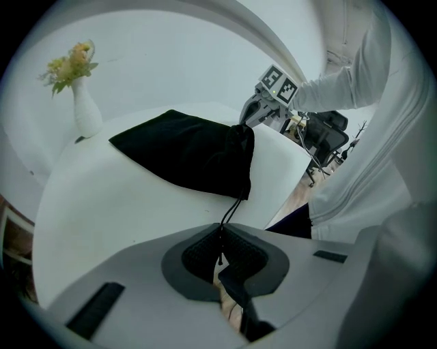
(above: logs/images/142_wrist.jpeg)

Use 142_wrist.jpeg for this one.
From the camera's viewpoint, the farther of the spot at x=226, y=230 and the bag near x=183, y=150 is the bag near x=183, y=150.
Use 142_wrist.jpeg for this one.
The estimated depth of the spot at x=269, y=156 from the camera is 24.3 cm.
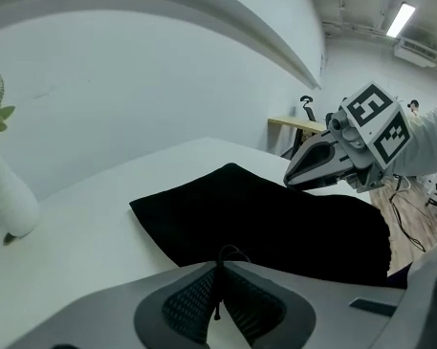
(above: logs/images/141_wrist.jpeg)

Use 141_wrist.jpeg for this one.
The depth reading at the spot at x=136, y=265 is 13.8 cm.
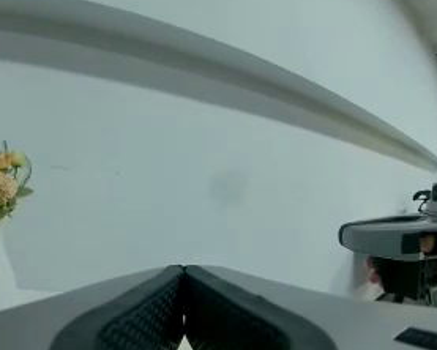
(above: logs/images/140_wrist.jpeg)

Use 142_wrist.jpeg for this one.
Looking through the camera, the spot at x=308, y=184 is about 128.3 cm away.
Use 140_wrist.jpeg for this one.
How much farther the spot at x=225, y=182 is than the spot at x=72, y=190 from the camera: 28.0 cm.
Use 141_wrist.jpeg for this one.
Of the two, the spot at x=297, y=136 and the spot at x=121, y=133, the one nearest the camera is the spot at x=121, y=133.
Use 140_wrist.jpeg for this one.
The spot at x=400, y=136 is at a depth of 162.2 cm.
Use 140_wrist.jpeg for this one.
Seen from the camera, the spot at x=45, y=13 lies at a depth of 46.7 cm.
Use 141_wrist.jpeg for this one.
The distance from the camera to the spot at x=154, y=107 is 59.2 cm.
